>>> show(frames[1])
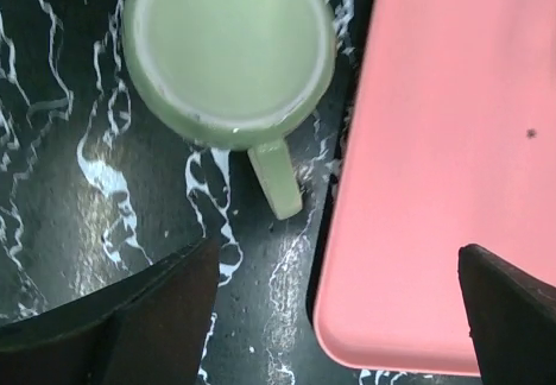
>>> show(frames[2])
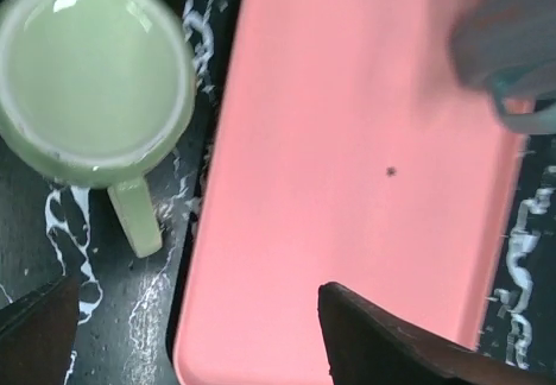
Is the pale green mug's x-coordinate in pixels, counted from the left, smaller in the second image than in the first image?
Yes
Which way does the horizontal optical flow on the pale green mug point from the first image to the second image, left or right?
Left
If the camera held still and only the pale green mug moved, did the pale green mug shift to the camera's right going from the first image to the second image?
No
